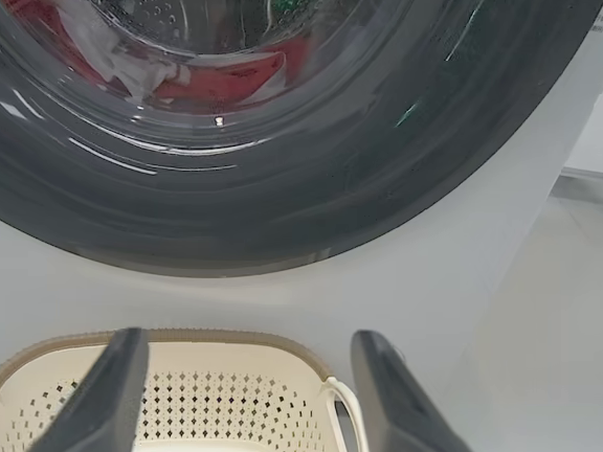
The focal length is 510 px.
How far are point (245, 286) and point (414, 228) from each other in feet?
0.441

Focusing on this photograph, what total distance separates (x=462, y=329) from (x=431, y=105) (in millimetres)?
226

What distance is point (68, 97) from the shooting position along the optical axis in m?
0.307

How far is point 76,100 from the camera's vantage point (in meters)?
0.310

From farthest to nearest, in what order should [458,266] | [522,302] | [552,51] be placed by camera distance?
[522,302]
[458,266]
[552,51]

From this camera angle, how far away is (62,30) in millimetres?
315

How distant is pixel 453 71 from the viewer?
0.284 metres

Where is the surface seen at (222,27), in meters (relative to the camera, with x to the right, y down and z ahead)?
(-0.049, -0.121, 0.324)

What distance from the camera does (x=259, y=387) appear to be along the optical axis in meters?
0.408

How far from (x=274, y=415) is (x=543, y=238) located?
26.36 inches

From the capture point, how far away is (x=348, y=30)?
0.307 meters

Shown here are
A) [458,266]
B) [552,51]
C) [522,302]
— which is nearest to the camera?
[552,51]

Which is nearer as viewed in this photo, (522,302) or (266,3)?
(266,3)

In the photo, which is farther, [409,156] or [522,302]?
[522,302]

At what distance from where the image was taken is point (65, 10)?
1.038ft

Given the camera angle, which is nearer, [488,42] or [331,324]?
[488,42]

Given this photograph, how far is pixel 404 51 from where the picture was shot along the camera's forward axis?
0.294 m

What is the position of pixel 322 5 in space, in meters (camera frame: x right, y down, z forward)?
(0.012, -0.125, 0.308)

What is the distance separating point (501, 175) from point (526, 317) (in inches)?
18.10

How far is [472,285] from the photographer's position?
41.0 centimetres

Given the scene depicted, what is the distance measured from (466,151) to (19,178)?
257mm

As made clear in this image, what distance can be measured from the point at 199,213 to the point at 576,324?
631mm

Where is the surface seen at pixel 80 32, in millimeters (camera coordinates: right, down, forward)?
(-137, -120, 319)
